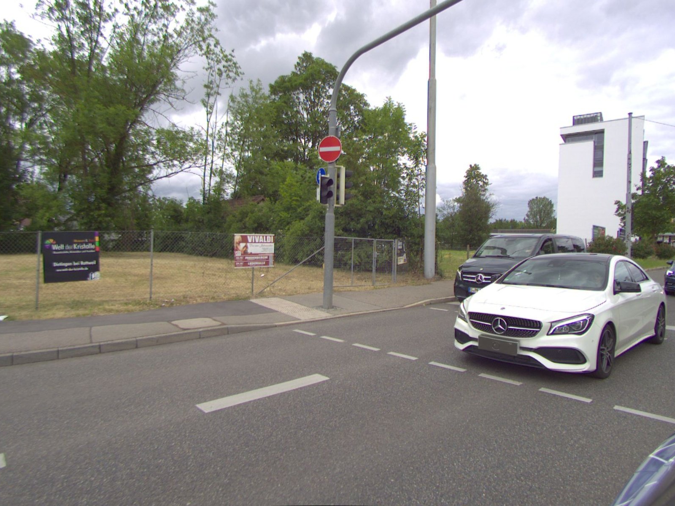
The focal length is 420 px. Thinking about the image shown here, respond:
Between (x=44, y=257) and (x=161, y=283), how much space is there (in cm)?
420

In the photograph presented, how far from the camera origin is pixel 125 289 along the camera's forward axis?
35.5 ft

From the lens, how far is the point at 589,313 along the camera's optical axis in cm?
477

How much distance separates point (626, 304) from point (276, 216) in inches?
684

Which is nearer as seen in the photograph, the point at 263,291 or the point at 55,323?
the point at 55,323

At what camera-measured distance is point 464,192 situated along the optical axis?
71391 millimetres

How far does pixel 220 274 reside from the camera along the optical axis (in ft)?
48.4

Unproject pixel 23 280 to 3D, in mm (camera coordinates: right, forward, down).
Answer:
(-8984, 11769, 748)

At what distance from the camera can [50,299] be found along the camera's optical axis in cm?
894

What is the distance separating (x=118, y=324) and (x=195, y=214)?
2279 centimetres

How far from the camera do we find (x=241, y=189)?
30407mm

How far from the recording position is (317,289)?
39.9 ft

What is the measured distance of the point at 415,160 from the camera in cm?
1572

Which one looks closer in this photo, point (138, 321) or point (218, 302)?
point (138, 321)

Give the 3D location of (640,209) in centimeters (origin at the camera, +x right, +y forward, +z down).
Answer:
(2577, 3632, -353)

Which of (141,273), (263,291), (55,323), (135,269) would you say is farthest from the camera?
(135,269)

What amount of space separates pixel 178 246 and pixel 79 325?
2204 cm

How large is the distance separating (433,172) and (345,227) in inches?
157

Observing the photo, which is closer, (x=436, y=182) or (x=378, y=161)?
(x=436, y=182)

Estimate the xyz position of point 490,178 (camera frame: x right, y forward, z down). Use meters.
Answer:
(26.80, 73.92, -12.63)

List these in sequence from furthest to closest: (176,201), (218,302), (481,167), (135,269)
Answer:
(481,167)
(176,201)
(135,269)
(218,302)

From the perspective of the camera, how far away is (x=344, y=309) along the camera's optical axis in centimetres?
953

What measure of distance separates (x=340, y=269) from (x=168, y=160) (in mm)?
13149
